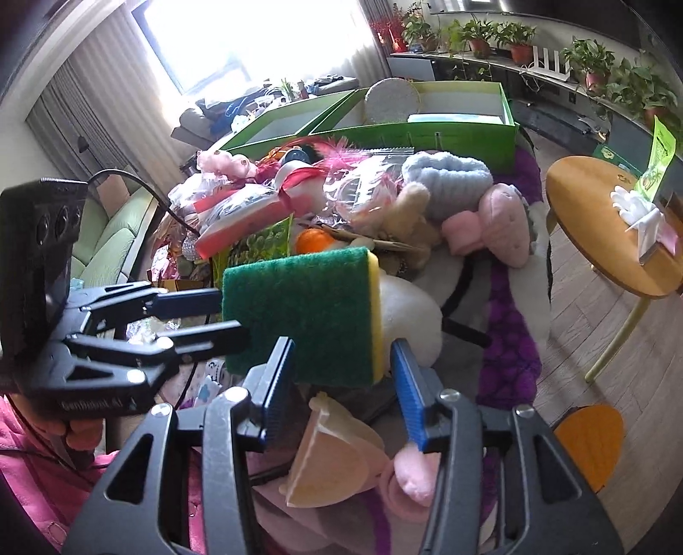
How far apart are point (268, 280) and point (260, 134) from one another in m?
0.575

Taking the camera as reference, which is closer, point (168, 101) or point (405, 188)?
point (405, 188)

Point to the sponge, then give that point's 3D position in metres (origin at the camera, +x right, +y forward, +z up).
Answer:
[299, 316], at (-0.022, 0.127, -0.019)

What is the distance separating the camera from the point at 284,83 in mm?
923

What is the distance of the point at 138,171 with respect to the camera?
1.921 m

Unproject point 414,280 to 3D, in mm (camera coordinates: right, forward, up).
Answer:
(60, 218, -2)

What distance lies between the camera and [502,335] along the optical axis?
0.164m

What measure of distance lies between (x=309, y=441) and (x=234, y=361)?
64 mm

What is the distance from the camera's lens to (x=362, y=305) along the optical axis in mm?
116

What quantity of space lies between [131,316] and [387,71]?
2.917 metres

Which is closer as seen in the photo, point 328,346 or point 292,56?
point 328,346

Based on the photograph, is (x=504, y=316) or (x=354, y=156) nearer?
(x=504, y=316)

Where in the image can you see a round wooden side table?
[606, 231]

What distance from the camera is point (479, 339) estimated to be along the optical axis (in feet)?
0.504

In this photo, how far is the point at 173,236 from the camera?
0.303 m

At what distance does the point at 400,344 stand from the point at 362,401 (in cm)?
6.7

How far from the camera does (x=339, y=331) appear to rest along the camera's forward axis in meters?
0.117

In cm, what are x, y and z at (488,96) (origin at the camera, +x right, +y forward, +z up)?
(24.8, 31.4, 31.1)

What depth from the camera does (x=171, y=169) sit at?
2106 mm
